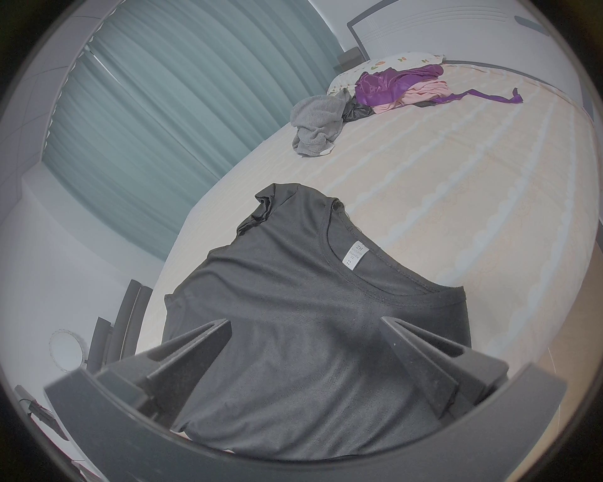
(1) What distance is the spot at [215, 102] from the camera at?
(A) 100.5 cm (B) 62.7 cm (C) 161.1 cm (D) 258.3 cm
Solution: A
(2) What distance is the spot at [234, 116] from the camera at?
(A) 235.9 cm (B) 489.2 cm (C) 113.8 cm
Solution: C
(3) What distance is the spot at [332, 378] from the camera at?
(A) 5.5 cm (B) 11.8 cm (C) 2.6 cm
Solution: B
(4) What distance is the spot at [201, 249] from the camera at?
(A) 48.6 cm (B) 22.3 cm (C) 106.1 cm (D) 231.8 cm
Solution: A
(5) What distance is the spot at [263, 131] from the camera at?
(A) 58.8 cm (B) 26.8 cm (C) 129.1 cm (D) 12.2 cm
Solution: C
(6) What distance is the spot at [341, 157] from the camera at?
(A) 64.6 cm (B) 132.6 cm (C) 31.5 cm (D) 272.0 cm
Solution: C
